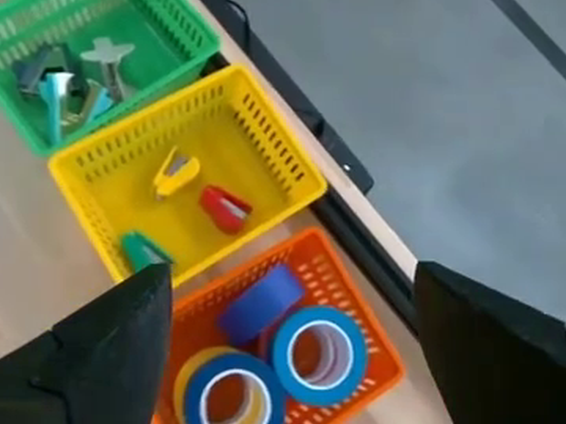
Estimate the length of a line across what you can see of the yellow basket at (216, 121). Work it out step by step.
Physical span ≈ 12.0 cm
Edges: (146, 108), (231, 250)
Span in pixels = sqrt((231 - 146)^2 + (250 - 108)^2) = 165 px
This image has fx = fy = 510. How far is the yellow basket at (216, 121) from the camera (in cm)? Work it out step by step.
Distance from the camera = focal length * physical span / span in pixels = 510 * 12.0 / 165 = 37.1 cm
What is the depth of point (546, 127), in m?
1.51
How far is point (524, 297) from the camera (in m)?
1.34
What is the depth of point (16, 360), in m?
0.07
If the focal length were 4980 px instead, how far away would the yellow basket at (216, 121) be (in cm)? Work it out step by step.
Distance from the camera = focal length * physical span / span in pixels = 4980 * 12.0 / 165 = 362.2 cm
